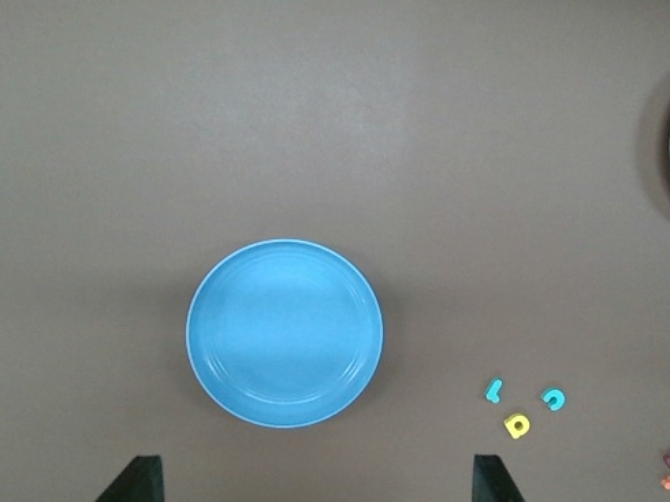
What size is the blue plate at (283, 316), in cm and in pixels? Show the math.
Actual size ≈ 19.8 cm
Edge pixels: (186, 333), (382, 333)
Size in pixels = 382 - 186 = 196 px
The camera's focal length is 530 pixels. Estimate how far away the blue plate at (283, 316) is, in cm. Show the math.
Distance from the camera = focal length · actual size / size in pixels = 530 · 19.8 / 196 = 53.5 cm
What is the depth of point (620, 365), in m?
0.608
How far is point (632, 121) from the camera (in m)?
0.563
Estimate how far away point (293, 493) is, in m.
0.593
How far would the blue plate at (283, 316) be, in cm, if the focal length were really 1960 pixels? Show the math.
Distance from the camera = focal length · actual size / size in pixels = 1960 · 19.8 / 196 = 198.0 cm
